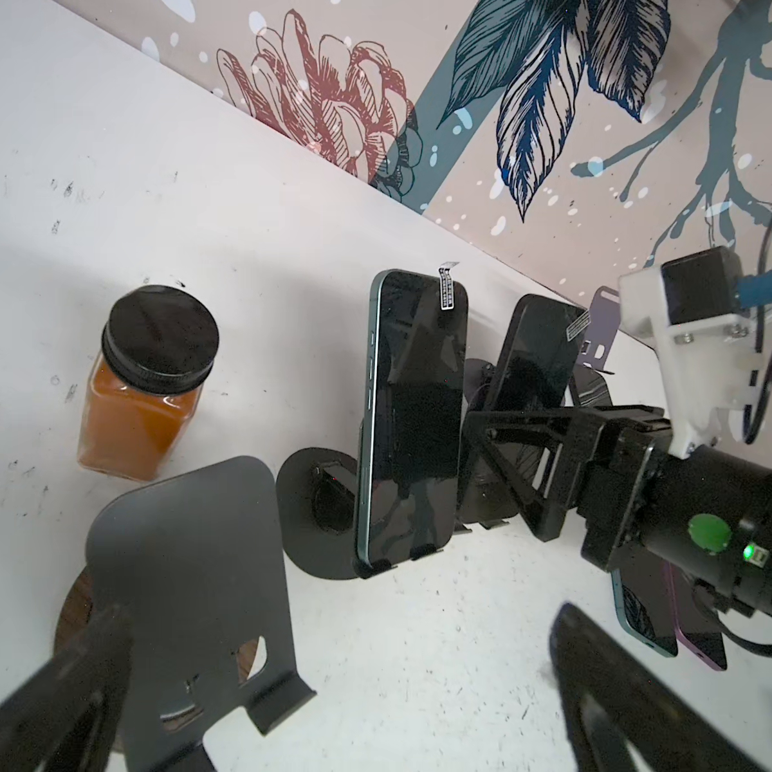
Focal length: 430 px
Query: Q: how far are the fingertips from the phone near (415, 333)?
Result: About 6.3 inches
Query: Compared with the jaws, is the jar near (158, 339) on the left or the right?
Result: Left
Query: how far forward must the claw go to be level with the jar near (158, 339)
Result: About 3.8 inches
